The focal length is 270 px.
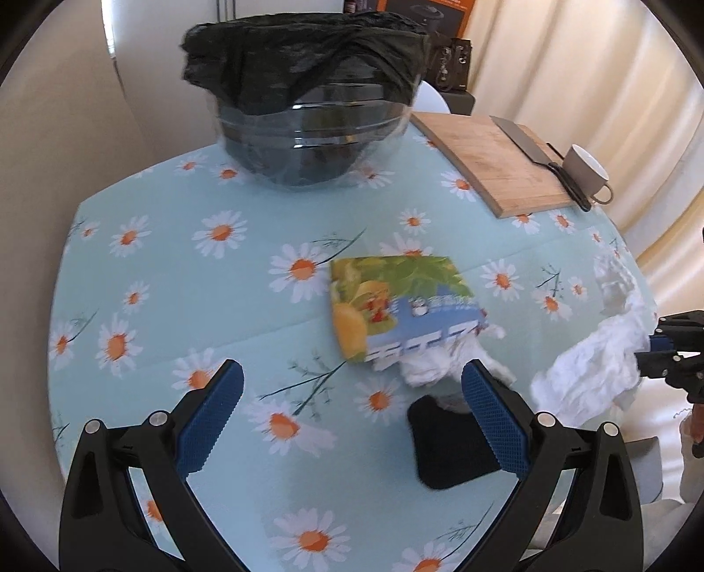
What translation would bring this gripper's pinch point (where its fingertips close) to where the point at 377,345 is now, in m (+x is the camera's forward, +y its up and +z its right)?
(0.048, -0.005, 0.018)

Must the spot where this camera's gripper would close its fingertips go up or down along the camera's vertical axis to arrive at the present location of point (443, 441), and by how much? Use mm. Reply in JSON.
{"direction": "down", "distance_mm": 59}

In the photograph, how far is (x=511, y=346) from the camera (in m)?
0.22

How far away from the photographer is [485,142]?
0.38 m

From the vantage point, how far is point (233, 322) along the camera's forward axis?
8.20 inches

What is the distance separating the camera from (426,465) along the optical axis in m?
0.14

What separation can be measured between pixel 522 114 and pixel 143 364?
1.18m

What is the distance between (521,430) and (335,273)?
17.6 centimetres

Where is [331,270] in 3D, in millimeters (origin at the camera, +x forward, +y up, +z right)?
(220, 13, -16)

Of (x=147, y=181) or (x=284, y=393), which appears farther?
(x=147, y=181)

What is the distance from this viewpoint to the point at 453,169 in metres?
0.34

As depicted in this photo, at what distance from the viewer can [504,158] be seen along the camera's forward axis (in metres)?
0.36

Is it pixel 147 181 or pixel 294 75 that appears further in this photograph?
pixel 147 181

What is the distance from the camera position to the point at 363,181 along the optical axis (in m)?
0.30

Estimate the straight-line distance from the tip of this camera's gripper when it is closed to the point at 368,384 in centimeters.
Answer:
7.9

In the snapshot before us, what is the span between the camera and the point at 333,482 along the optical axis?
158 millimetres

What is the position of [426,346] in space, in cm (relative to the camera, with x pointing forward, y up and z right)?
(17.2, -4.0, 5.0)

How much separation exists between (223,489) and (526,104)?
1.20 m

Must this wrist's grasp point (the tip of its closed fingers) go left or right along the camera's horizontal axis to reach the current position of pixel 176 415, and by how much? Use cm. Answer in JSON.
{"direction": "left", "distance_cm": 5.6}

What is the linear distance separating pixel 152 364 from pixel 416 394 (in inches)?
8.77

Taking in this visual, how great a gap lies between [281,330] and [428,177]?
0.26 m

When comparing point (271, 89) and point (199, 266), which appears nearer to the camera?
point (271, 89)

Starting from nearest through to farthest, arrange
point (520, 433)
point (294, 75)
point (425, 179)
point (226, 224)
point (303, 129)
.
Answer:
point (520, 433) → point (294, 75) → point (303, 129) → point (226, 224) → point (425, 179)

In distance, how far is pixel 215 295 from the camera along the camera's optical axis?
0.714 ft

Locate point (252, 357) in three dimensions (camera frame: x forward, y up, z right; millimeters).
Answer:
(197, -55, -77)

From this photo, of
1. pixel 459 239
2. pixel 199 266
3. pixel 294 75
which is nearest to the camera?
pixel 294 75

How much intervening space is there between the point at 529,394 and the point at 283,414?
0.22 m
